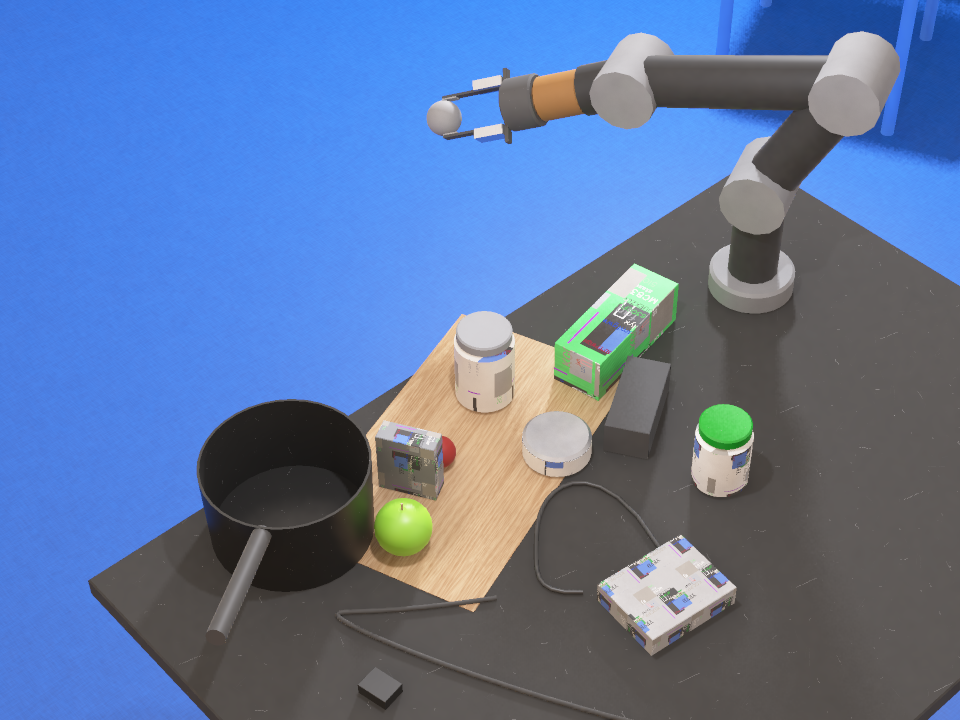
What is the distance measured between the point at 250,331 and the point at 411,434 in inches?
55.49

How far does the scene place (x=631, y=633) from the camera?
6.598ft

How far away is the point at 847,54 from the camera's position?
2.112 meters

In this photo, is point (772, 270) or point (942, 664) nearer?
point (942, 664)

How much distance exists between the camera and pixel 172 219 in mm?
3707

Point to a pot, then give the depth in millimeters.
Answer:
(285, 488), 2169 millimeters

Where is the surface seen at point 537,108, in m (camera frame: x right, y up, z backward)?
(0.076, 0.330, -2.359)

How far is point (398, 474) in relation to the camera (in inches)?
84.46

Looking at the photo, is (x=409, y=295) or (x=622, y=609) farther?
(x=409, y=295)

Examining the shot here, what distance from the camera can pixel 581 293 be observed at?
2416 mm

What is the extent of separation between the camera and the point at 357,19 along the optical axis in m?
4.213

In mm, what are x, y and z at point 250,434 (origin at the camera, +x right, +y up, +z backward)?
(-273, -89, -2138)

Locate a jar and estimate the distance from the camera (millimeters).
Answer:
[484,361], 2190 millimeters

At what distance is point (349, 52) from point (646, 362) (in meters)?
2.059

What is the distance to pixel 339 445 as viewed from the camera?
2146 mm

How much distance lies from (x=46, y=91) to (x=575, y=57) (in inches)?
47.03

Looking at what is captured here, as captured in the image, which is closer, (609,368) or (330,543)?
(330,543)

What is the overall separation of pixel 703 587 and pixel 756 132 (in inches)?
80.33

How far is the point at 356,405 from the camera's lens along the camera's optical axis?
3.323m
